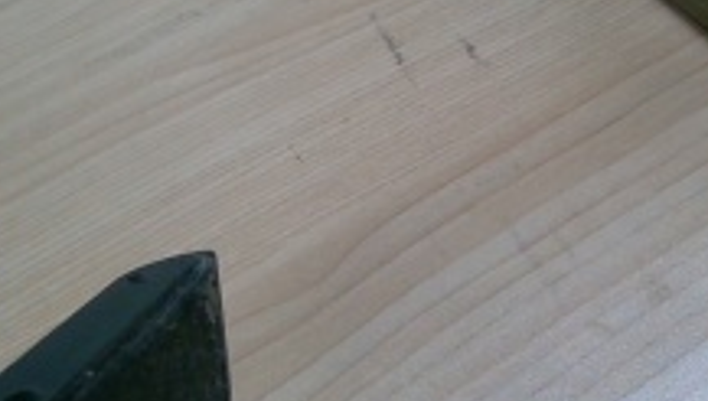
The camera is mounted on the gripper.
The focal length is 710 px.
sensor-to-point at <37, 327> distance: 0.217 metres
sensor-to-point at <181, 115> distance: 0.250 metres
sensor-to-point at <582, 27> distance: 0.211 metres
sensor-to-point at <86, 216> distance: 0.237 metres
sensor-to-point at <27, 268> distance: 0.233 metres
sensor-to-point at <83, 291> distance: 0.219 metres
Euclidean the point at <86, 216>–the point at <582, 27>: 0.166 metres
